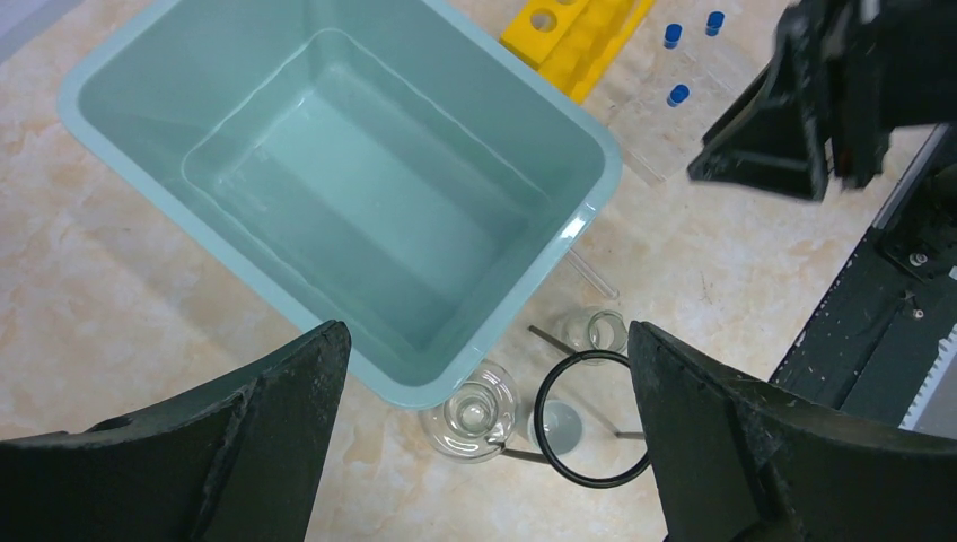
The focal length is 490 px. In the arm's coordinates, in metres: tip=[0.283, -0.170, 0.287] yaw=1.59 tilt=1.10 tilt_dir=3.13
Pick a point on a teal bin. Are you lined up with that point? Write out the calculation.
Teal bin: at (370, 160)
Spot straight below the gripper: (474, 356)
Gap right in the picture ≈ -0.091 m
Gap up in the picture ≈ 0.179 m
Picture right, in the arm's axes = (cos(yaw), sin(yaw)) = (cos(1.59), sin(1.59)) = (-0.019, 1.000)
Picture up, in the arm's axes = (-sin(yaw), cos(yaw)) = (-1.000, -0.019)
Move = gap right × picture right + gap up × picture up = -0.091 × (-0.019, 1.000) + 0.179 × (-1.000, -0.019) = (-0.177, -0.094) m
Goal = tip + move = (0.283, -0.170) + (-0.177, -0.094) = (0.106, -0.264) m
Length of the move = √((-0.177)² + (-0.094)²) = 0.200 m
Lined up (within 0.02 m)? 0.200 ≥ 0.02, so no
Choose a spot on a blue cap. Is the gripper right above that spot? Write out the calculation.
Blue cap: at (679, 95)
Spot straight below the gripper: (474, 356)
Gap right in the picture ≈ 0.204 m
Gap up in the picture ≈ 0.262 m
Picture right, in the arm's axes = (cos(yaw), sin(yaw)) = (cos(1.59), sin(1.59)) = (-0.019, 1.000)
Picture up, in the arm's axes = (-sin(yaw), cos(yaw)) = (-1.000, -0.019)
Move = gap right × picture right + gap up × picture up = 0.204 × (-0.019, 1.000) + 0.262 × (-1.000, -0.019) = (-0.266, 0.199) m
Goal = tip + move = (0.283, -0.170) + (-0.266, 0.199) = (0.017, 0.029) m
Length of the move = √((-0.266)² + 0.199²) = 0.332 m
Lined up (within 0.02 m)? 0.332 ≥ 0.02, so no
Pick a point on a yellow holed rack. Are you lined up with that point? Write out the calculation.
Yellow holed rack: at (553, 22)
Spot straight below the gripper: (474, 356)
Gap right in the picture ≈ 0.063 m
Gap up in the picture ≈ 0.267 m
Picture right, in the arm's axes = (cos(yaw), sin(yaw)) = (cos(1.59), sin(1.59)) = (-0.019, 1.000)
Picture up, in the arm's axes = (-sin(yaw), cos(yaw)) = (-1.000, -0.019)
Move = gap right × picture right + gap up × picture up = 0.063 × (-0.019, 1.000) + 0.267 × (-1.000, -0.019) = (-0.268, 0.058) m
Goal = tip + move = (0.283, -0.170) + (-0.268, 0.058) = (0.015, -0.112) m
Length of the move = √((-0.268)² + 0.058²) = 0.274 m
Lined up (within 0.02 m)? 0.274 ≥ 0.02, so no
